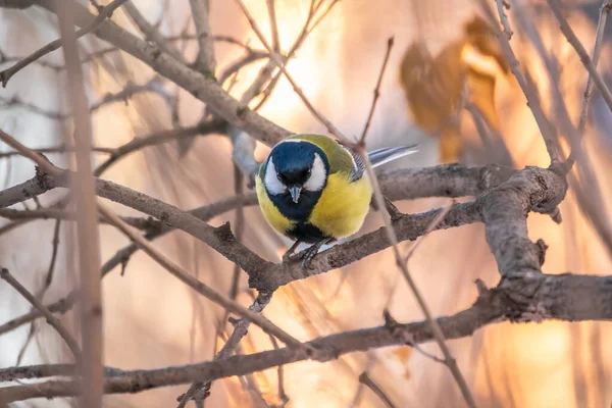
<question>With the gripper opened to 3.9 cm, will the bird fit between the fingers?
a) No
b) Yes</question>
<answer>a</answer>
